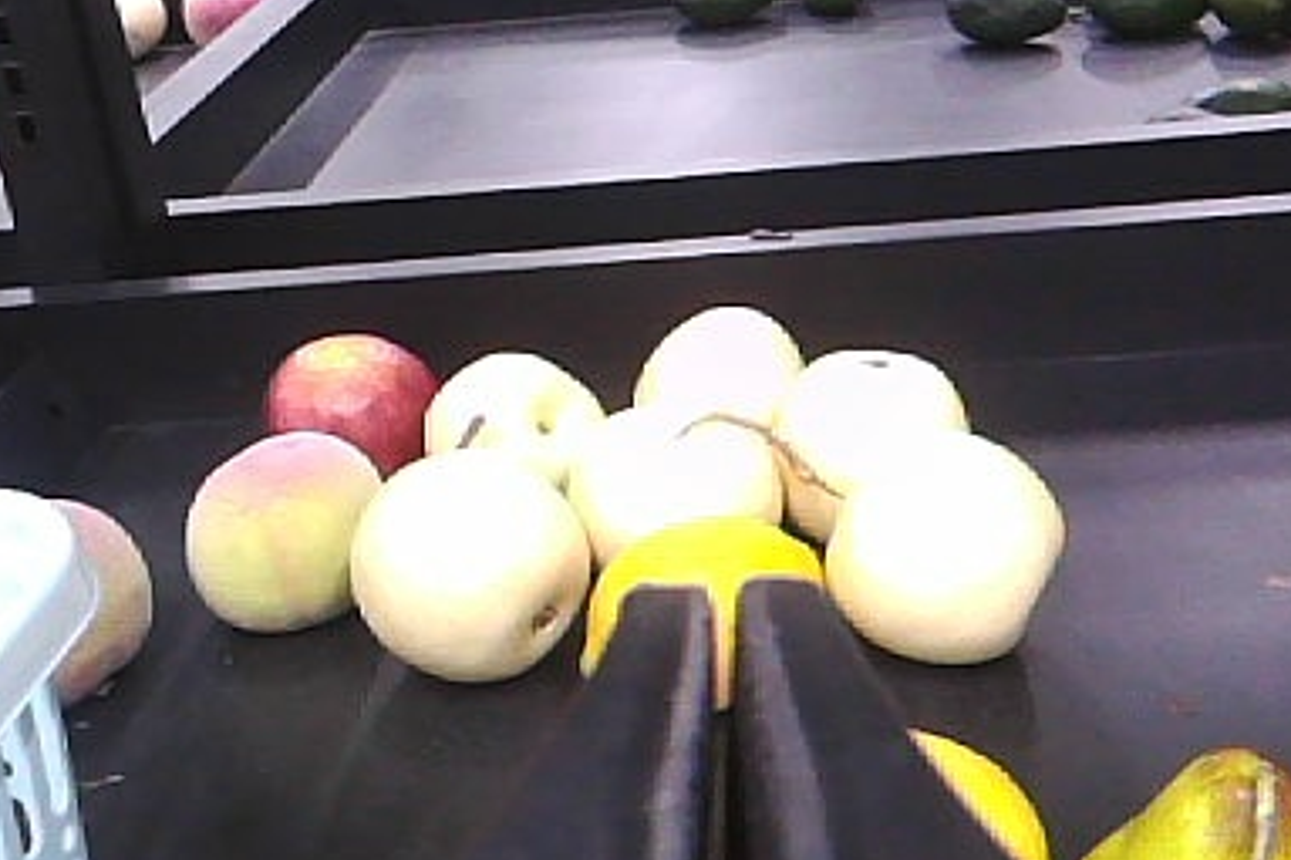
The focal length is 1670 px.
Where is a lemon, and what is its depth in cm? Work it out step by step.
Location: (992, 777)
Edges: (932, 732), (1050, 857)
Apparent span = √((1050 - 932)² + (857 - 732)²) = 172 px
Physical span ≈ 4.6 cm
Depth = focal length · physical span / apparent span = 1670 · 4.6 / 172 = 44.7 cm
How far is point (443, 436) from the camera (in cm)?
68.2
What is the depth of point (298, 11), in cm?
139.1
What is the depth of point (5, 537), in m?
0.443
